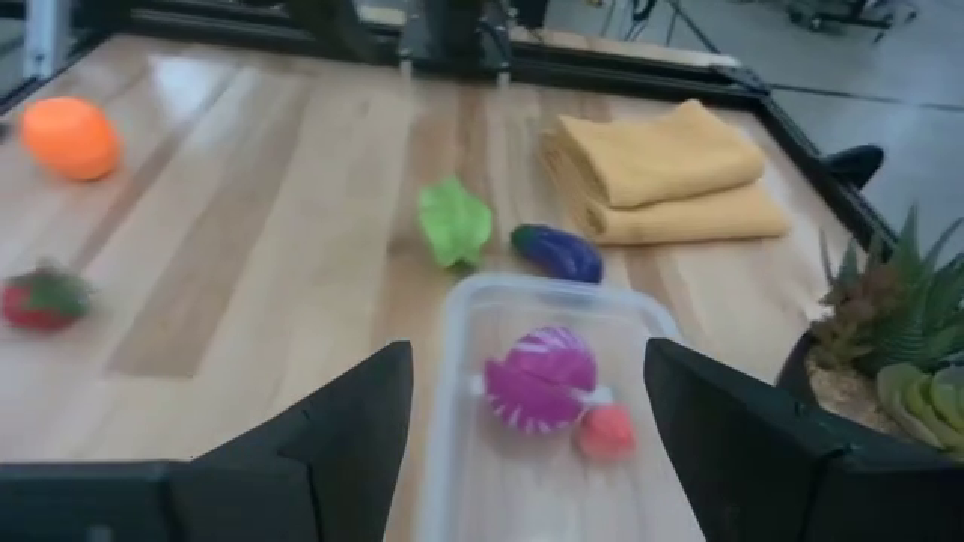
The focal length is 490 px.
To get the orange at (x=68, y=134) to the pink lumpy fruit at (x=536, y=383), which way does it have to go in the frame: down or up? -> Down
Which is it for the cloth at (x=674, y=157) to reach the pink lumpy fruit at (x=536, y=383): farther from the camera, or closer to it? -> Closer
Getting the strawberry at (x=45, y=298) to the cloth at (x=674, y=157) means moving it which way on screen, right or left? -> Right
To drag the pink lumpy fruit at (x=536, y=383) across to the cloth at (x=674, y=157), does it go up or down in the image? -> Up
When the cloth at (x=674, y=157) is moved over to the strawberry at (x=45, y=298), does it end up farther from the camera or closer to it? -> Closer
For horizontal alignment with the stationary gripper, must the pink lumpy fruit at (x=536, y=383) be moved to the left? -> Yep
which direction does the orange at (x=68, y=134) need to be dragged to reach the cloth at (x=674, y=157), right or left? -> Right
